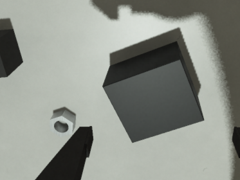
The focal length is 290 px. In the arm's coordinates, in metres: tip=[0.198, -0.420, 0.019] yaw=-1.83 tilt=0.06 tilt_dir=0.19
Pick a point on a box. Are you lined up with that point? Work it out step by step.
Box: pixel (153, 92)
Spot straight below the gripper: (160, 74)
Gap right in the picture ≈ -0.007 m
Gap up in the picture ≈ -0.018 m
Picture right, in the arm's axes = (cos(yaw), sin(yaw)) = (cos(-1.83), sin(-1.83)) = (-0.256, -0.967)
Picture up, in the arm's axes = (-sin(yaw), cos(yaw)) = (0.967, -0.256)
Move = gap right * picture right + gap up * picture up = -0.007 * (-0.256, -0.967) + (-0.018) * (0.967, -0.256) = (-0.016, 0.011) m
New position = tip + move = (0.198, -0.420) + (-0.016, 0.011) = (0.182, -0.409) m
Distance to move = sqrt((-0.016)^2 + 0.011^2) = 0.019 m
Lined up (within 0.02 m)? 0.019 < 0.02, so yes
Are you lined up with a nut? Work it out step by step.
Nut: pixel (62, 128)
Spot straight below the gripper: (160, 74)
Gap right in the picture ≈ -0.112 m
Gap up in the picture ≈ -0.091 m
Picture right, in the arm's axes = (cos(yaw), sin(yaw)) = (cos(-1.83), sin(-1.83)) = (-0.256, -0.967)
Picture up, in the arm's axes = (-sin(yaw), cos(yaw)) = (0.967, -0.256)
Move = gap right * picture right + gap up * picture up = -0.112 * (-0.256, -0.967) + (-0.091) * (0.967, -0.256) = (-0.059, 0.132) m
New position = tip + move = (0.198, -0.420) + (-0.059, 0.132) = (0.139, -0.288) m
Distance to move = sqrt((-0.059)^2 + 0.132^2) = 0.145 m
Lined up (within 0.02 m)? 0.145 >= 0.02, so no
